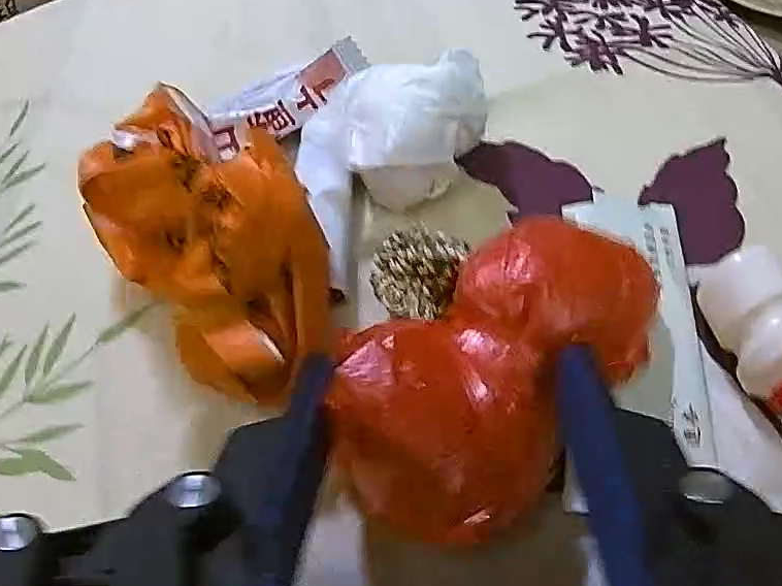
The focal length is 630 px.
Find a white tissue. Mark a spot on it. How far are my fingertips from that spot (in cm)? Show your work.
Where the fingertips would meet: pixel (446, 377), depth ≈ 13.1 cm
White tissue: pixel (396, 127), depth ≈ 16.9 cm
Ahead = object depth − fingertip depth = 16.9 − 13.1 = 3.8 cm
Right of the fingertips ≈ -1.3 cm
Down from the fingertips ≈ -5.8 cm
Straight-line distance = √(ahead² + right² + down²) = √(3.8² + (-1.3)² + (-5.8)²) = 7.1 cm
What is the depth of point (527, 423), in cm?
10.8
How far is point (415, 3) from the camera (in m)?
0.276
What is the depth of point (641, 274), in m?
0.134
